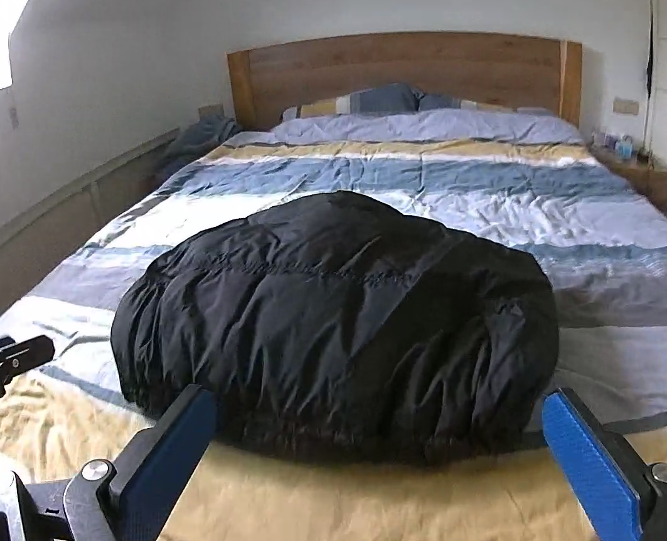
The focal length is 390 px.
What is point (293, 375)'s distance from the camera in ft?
1.14

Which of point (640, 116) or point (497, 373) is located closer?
point (497, 373)

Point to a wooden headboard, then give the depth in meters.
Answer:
(403,71), 1.700 meters

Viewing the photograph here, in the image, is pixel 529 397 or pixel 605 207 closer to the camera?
pixel 529 397

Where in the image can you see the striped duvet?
(372, 529)

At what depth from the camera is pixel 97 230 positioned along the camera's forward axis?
1576mm

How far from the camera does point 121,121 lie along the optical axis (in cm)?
165.0

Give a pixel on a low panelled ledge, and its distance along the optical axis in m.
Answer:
[59, 227], 1.342 m

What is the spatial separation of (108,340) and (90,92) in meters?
1.44

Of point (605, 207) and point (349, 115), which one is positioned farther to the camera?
point (349, 115)

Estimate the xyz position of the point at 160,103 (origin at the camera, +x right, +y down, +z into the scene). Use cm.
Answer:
(-103.7, -96.8, 196.1)

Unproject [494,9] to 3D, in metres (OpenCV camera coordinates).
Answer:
(0.740, -1.290, 1.461)

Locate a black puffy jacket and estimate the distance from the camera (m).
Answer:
(334,328), 0.357 m

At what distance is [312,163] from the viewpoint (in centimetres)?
131.2

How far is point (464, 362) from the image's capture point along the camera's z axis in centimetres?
33.9

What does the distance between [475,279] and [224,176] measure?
44.03 inches

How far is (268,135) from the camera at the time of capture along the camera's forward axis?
1698 millimetres

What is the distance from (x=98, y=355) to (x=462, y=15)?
1961mm

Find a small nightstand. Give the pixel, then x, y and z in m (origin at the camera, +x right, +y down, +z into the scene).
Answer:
(642, 171), at (1.438, -0.485, 1.359)

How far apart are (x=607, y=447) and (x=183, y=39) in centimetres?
241.2

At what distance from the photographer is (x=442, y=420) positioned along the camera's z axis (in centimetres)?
31.5

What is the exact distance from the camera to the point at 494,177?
1.05 meters
